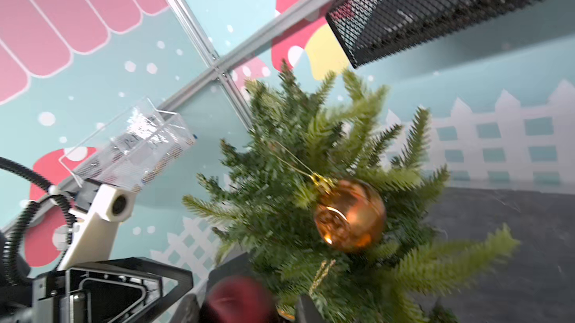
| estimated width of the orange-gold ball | 4.7 cm |
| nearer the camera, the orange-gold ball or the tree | the orange-gold ball |
